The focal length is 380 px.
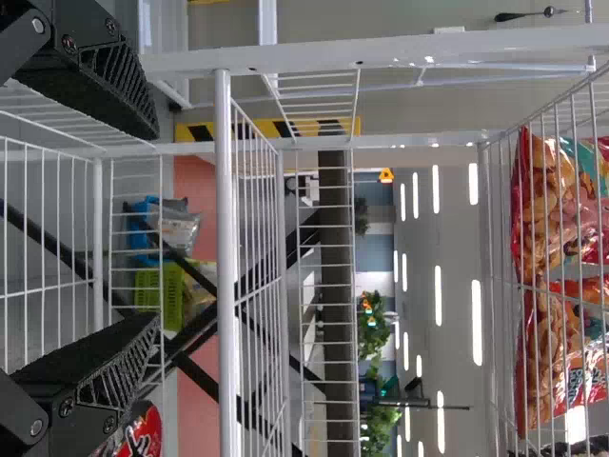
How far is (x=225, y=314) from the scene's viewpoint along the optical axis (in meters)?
0.261

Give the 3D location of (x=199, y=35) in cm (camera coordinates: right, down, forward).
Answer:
(-45.1, -81.7, 160.2)

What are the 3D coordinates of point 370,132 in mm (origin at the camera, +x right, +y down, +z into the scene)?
(264, -364, 1478)

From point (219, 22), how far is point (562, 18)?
1.365m

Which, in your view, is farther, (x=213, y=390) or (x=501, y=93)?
(x=501, y=93)

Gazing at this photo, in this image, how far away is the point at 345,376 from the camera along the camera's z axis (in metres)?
0.521

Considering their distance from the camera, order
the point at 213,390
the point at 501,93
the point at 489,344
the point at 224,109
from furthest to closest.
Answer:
the point at 501,93 → the point at 213,390 → the point at 489,344 → the point at 224,109

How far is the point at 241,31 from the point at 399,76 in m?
0.693

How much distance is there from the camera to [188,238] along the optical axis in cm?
141.3

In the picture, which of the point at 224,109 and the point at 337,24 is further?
the point at 337,24

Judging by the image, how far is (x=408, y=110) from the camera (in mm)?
1462

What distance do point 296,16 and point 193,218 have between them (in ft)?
3.081

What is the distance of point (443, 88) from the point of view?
145.0 cm

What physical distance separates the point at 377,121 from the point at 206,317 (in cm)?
107.5

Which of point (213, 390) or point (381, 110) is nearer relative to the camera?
point (213, 390)

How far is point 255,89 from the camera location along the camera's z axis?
155.6 centimetres

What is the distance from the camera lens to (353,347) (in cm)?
51.9

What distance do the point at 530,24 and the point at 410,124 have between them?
1.955 feet

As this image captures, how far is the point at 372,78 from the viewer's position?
147.8cm

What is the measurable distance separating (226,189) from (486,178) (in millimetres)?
371

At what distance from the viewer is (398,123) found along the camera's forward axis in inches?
57.69

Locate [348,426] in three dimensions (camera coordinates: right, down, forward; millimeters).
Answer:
(63, 283, 522)

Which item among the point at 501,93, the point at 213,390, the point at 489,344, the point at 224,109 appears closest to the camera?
the point at 224,109
